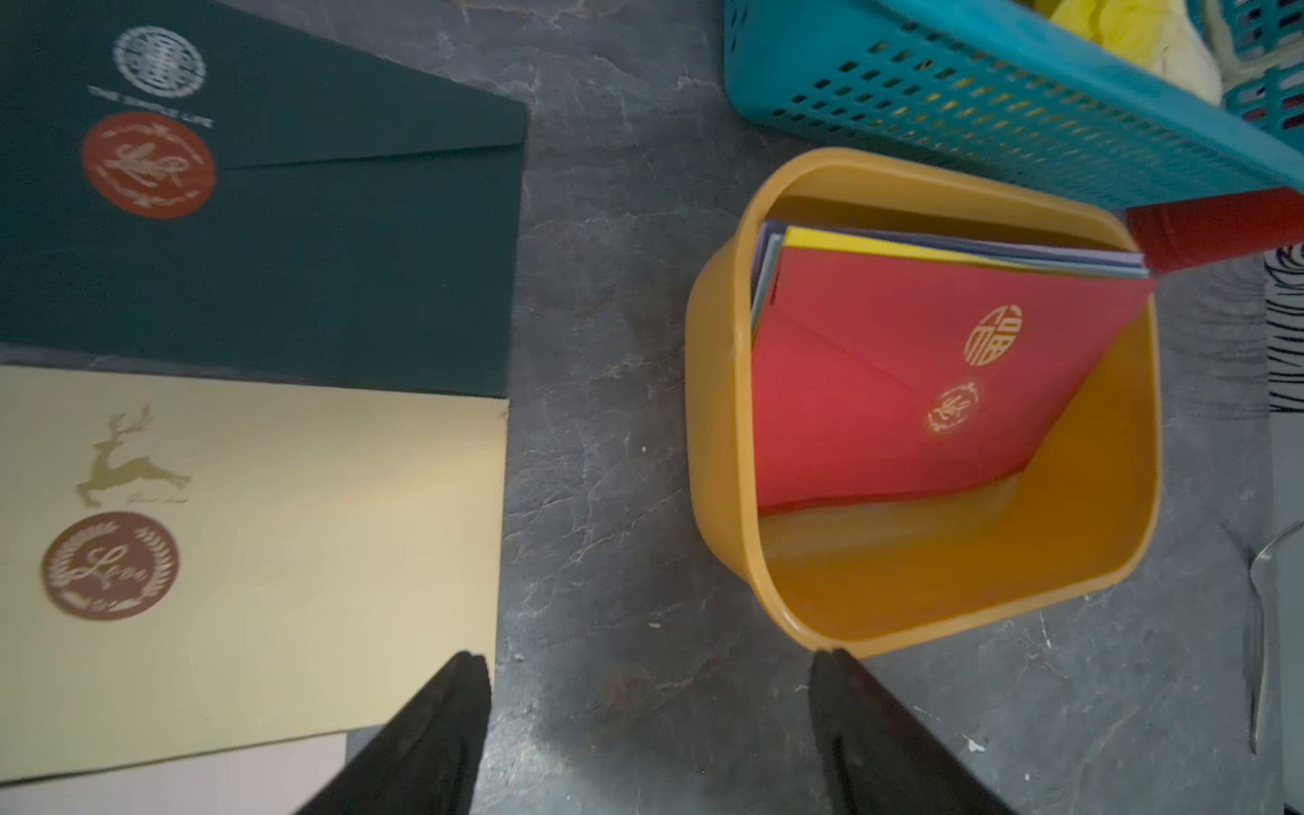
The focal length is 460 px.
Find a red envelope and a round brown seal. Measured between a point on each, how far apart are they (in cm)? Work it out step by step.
Red envelope: pixel (921, 366), depth: about 19.0 cm
Round brown seal: pixel (111, 564), depth: about 13.6 cm
Difference across the image: about 28.1 cm
Depth difference = 19.0 - 13.6 = 5.4 cm
Straight-line distance = sqrt(difference across the image^2 + depth difference^2) = sqrt(28.1^2 + 5.4^2) = 28.6 cm
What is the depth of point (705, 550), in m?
0.208
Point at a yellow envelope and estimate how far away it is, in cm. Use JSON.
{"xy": [251, 541], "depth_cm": 14.8}
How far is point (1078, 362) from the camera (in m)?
0.220
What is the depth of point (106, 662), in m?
0.135
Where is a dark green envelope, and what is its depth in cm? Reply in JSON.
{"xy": [337, 269], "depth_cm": 15.8}
